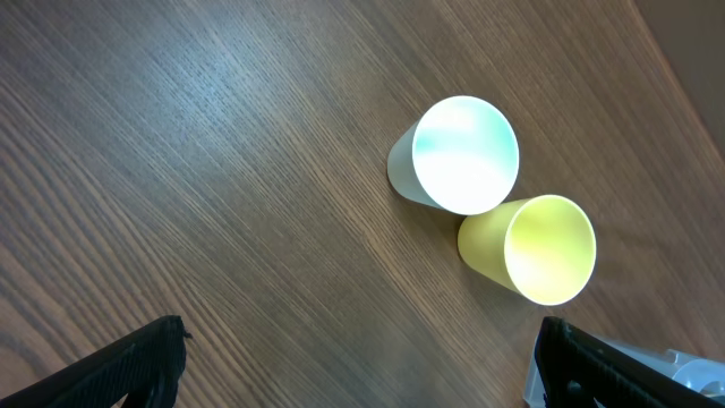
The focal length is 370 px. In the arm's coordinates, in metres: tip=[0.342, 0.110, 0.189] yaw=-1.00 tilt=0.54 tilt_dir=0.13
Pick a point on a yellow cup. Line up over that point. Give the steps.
Yellow cup: at (527, 243)
Where the gripper would land: (296, 253)
Error right in the picture ≈ 0.189 m
Error up in the picture ≈ 0.009 m
Picture right, in the arm's axes = (cos(yaw), sin(yaw)) = (cos(-1.00), sin(-1.00)) = (0.540, -0.841)
Picture up, in the arm's axes = (-sin(yaw), cos(yaw)) = (0.841, 0.540)
Move = error right · picture right + error up · picture up = 0.189 · (0.540, -0.841) + 0.009 · (0.841, 0.540) = (0.110, -0.154) m
New position = tip + move = (0.342, 0.110) + (0.110, -0.154) = (0.452, -0.044) m
Distance to move = √(0.110² + (-0.154)²) = 0.189 m
Already lined up (within 0.02 m)? 0.189 ≥ 0.02, so no
